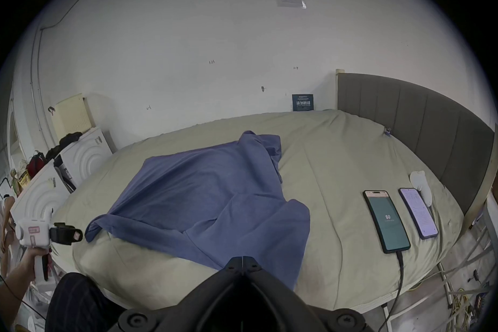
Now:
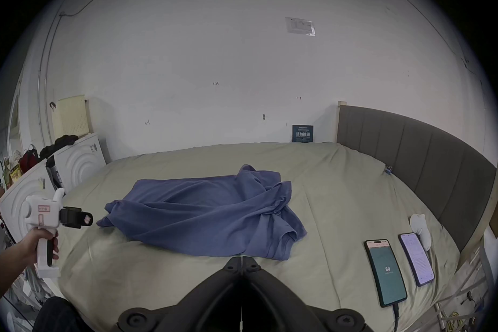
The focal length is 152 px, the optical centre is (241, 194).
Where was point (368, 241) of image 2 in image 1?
[367, 191]
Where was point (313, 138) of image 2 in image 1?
[314, 106]
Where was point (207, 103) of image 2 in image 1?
[205, 81]
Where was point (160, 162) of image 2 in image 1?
[166, 142]
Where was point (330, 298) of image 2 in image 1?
[331, 239]
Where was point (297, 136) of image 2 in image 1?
[298, 105]
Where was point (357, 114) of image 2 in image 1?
[354, 81]
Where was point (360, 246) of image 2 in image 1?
[358, 195]
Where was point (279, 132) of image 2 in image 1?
[279, 102]
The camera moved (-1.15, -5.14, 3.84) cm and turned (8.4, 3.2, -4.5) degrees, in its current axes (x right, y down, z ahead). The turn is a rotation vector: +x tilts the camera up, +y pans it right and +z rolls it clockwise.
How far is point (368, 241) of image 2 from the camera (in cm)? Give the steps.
Match in image 1: (367, 191)
Lens distortion: too large to triangulate
Depth by eye ≈ 26.6 cm
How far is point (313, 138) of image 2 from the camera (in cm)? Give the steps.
Match in image 1: (314, 106)
Lens distortion: too large to triangulate
Depth by eye ≈ 111.2 cm
